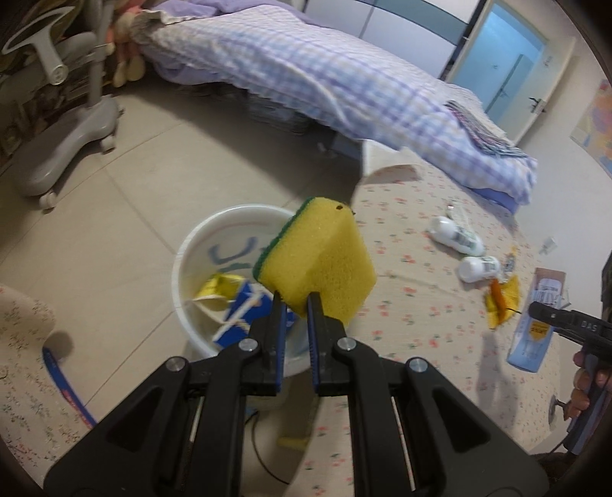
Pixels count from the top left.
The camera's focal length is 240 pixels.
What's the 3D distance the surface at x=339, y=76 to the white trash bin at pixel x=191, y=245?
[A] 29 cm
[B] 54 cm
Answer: [B] 54 cm
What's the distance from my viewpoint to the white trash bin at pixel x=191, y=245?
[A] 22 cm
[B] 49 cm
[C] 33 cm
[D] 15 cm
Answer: [A] 22 cm
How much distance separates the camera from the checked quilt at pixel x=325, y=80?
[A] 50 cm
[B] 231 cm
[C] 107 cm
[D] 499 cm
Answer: [A] 50 cm
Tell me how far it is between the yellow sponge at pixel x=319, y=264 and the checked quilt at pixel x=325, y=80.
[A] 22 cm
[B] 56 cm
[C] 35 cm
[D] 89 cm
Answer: [B] 56 cm
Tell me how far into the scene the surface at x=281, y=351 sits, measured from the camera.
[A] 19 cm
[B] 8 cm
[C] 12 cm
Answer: [B] 8 cm
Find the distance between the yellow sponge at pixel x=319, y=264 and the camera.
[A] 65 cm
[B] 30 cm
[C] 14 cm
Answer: [C] 14 cm
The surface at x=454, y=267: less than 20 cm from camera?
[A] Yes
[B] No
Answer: [B] No
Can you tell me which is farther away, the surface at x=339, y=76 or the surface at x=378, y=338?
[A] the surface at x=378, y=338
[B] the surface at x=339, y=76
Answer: [B] the surface at x=339, y=76
